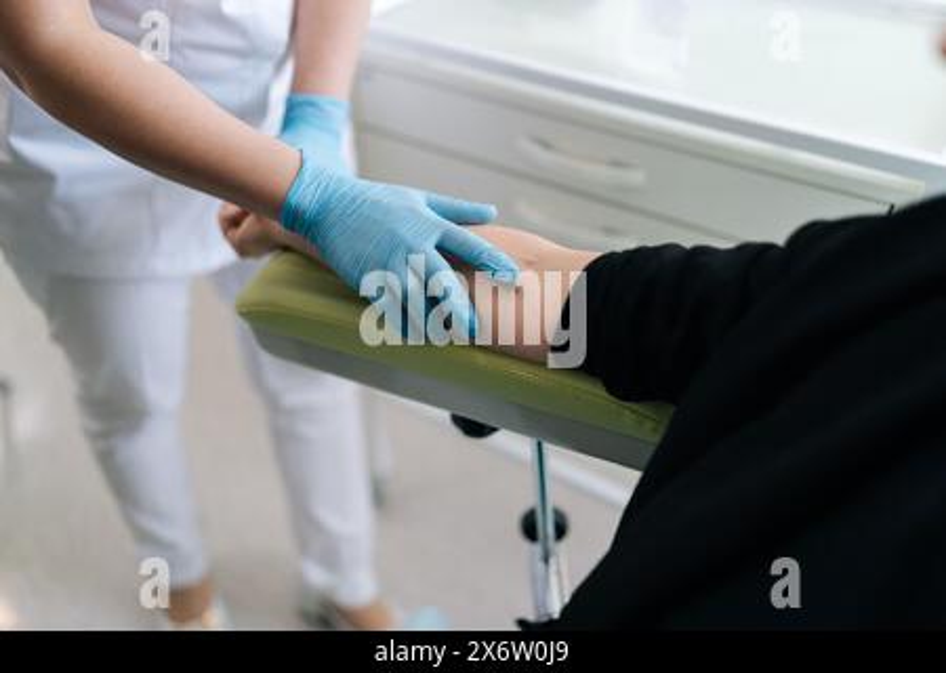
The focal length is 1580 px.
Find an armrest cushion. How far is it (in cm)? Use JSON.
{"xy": [465, 366], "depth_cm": 122.5}
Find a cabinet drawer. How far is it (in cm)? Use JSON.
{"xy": [602, 158], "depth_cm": 162.3}
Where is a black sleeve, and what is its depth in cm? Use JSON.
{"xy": [677, 308], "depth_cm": 118.2}
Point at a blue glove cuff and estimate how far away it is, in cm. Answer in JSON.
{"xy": [314, 123], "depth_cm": 147.5}
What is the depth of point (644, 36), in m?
1.683
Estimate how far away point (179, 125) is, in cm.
130.9
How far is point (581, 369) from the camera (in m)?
1.210
